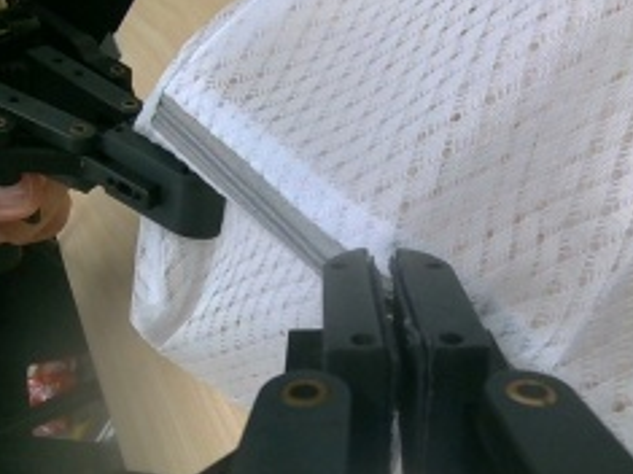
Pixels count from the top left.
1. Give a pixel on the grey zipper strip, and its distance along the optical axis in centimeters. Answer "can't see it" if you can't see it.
265,203, 14.2 centimeters
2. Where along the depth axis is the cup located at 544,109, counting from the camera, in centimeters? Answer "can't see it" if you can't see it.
can't see it
